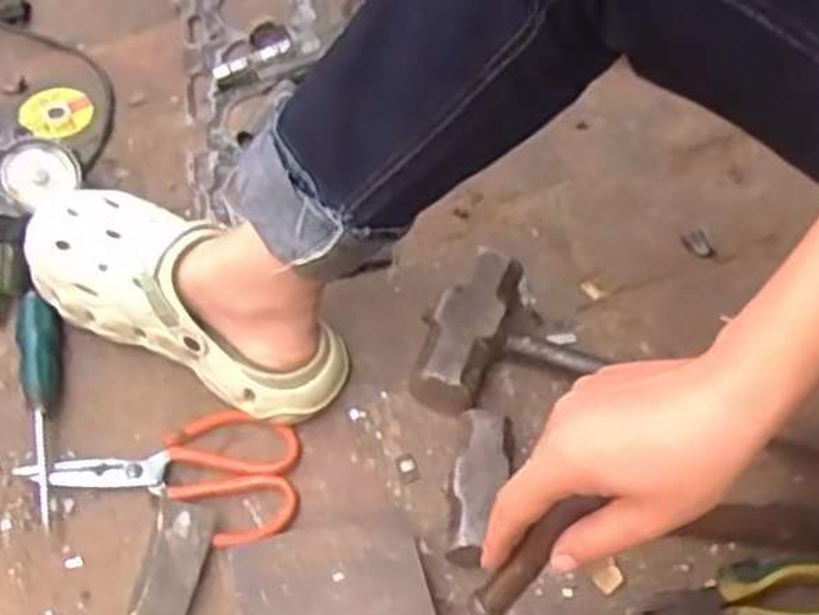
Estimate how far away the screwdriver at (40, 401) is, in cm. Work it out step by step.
Edges: (42, 298), (42, 522)
Actual span parallel to the image plane ≈ 16.4 cm
Span in the image = 522 − 298 = 224 px
Focal length ≈ 910 px
Distance from the camera = focal length × actual span ÷ span in the image = 910 × 16.4 ÷ 224 = 66.6 cm
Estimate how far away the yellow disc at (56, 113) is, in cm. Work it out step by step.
Edges: (17, 112), (95, 112)
Actual span parallel to the image plane ≈ 6.9 cm
Span in the image = 95 − 17 = 78 px
Distance from the camera = focal length × actual span ÷ span in the image = 910 × 6.9 ÷ 78 = 80.5 cm
